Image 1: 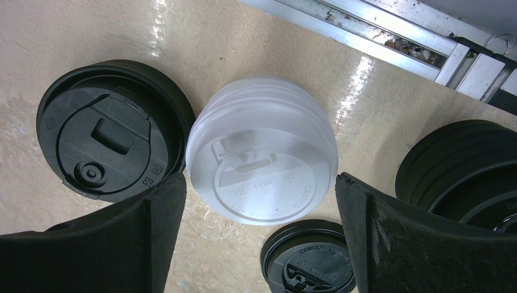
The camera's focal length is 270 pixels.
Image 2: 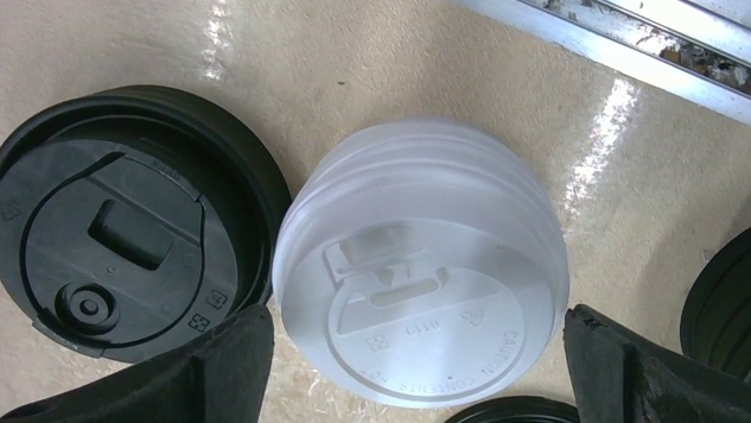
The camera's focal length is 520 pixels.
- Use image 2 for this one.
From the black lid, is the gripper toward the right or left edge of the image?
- Right
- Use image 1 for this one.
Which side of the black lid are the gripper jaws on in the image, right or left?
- Right
